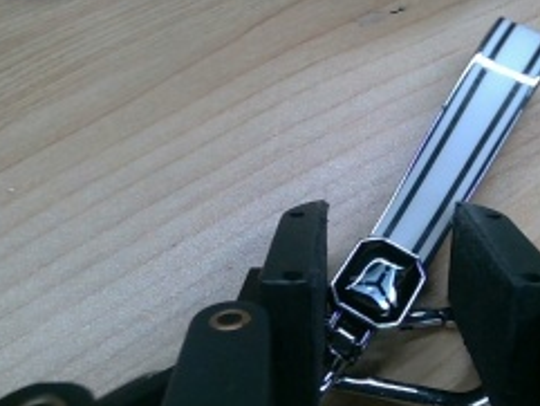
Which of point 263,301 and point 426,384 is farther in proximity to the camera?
point 426,384

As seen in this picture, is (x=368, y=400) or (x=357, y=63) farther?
(x=357, y=63)

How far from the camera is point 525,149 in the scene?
12.1 cm

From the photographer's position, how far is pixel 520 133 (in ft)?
0.405

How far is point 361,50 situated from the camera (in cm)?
14.1

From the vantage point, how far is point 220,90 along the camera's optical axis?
0.138 meters

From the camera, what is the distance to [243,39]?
0.479ft

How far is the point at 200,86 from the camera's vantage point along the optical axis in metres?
0.140

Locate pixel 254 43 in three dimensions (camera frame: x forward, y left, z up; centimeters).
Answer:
(14.5, 0.4, 4.6)

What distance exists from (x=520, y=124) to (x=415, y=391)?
7.7 cm

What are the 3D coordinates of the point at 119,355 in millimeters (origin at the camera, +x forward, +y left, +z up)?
(109, 32, -33)

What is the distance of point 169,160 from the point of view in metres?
0.130

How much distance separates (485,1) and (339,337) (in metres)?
0.119

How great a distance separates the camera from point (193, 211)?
0.401 feet

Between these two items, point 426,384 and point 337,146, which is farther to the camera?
point 337,146

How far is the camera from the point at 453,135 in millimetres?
99

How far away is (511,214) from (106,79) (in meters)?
0.115

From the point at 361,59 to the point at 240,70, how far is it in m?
0.035

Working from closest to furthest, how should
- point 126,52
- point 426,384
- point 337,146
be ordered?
point 426,384 → point 337,146 → point 126,52

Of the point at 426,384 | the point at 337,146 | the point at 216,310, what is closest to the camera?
the point at 216,310

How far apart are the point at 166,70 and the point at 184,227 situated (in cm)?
4.9

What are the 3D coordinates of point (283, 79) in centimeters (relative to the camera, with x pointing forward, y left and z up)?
(13.8, -0.4, 3.4)

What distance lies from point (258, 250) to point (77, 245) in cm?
4.2
